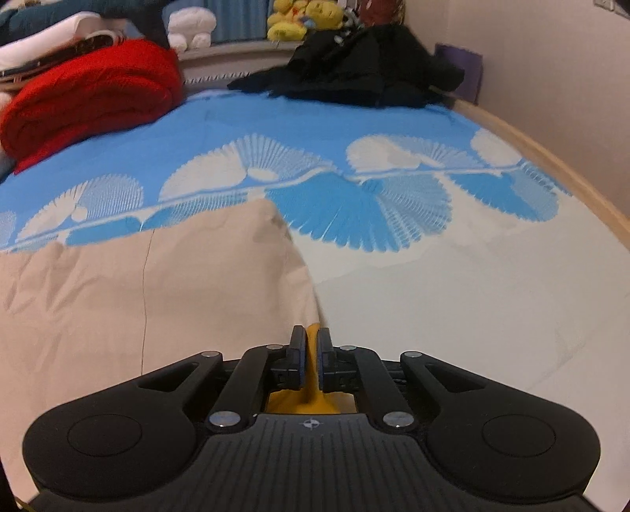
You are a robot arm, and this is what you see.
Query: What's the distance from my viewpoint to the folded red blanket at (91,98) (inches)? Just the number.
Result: 19.2
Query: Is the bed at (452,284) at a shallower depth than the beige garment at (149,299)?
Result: No
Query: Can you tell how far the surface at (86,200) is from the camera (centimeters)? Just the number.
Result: 37.6
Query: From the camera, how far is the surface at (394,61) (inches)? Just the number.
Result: 26.2
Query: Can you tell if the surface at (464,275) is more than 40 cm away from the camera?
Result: No
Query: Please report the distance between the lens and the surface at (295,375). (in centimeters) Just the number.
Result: 9.2
